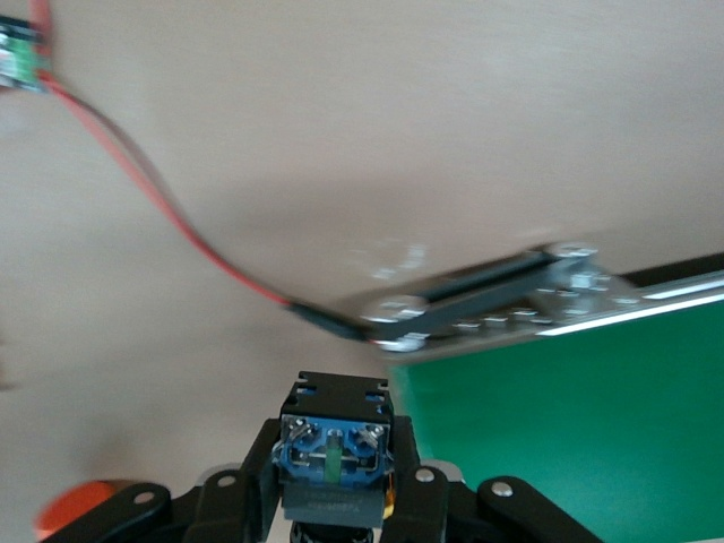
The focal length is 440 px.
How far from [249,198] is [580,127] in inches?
7.73

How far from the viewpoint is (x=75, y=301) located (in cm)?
29.5

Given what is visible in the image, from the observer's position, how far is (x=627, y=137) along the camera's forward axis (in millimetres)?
245

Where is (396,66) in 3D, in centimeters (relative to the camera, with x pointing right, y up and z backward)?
(1.7, 11.5, -23.9)

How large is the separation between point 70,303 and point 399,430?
0.261 meters

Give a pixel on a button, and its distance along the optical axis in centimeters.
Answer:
(336, 445), 13.2 centimeters

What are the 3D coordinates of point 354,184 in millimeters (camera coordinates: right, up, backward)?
(-6, 54, -261)

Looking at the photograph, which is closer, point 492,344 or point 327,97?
point 492,344

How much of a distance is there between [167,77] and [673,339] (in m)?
0.300

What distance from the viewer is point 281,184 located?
263 millimetres

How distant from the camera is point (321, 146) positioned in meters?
0.255

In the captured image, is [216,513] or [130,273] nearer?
[216,513]

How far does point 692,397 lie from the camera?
22.0cm

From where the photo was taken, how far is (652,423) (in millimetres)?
225

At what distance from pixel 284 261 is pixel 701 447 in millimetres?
253

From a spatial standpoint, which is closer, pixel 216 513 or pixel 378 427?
pixel 216 513

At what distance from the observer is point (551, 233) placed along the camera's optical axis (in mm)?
265

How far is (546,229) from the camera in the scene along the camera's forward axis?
10.39 inches
